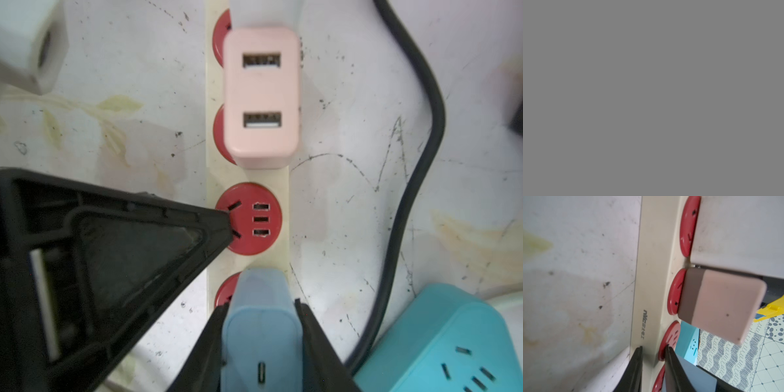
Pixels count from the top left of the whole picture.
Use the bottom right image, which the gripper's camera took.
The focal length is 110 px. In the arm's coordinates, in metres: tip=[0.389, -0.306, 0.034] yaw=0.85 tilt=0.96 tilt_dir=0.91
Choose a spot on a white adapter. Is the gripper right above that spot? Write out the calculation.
White adapter: at (753, 233)
Where the gripper would land: (654, 353)
Error right in the picture ≈ 0.026 m
Error up in the picture ≈ 0.087 m
Picture right, in the arm's axes = (cos(yaw), sin(yaw)) = (cos(0.85), sin(0.85)) = (0.660, 0.751)
Picture up, in the arm's axes = (-sin(yaw), cos(yaw)) = (-0.751, 0.660)
Move = error right × picture right + error up × picture up = 0.026 × (0.660, 0.751) + 0.087 × (-0.751, 0.660) = (-0.048, 0.077) m
New position = tip + move = (0.389, -0.306) + (-0.048, 0.077) = (0.341, -0.229) m
Length of the move = √((-0.048)² + 0.077²) = 0.091 m
Lined up (within 0.02 m)? 0.091 ≥ 0.02, so no
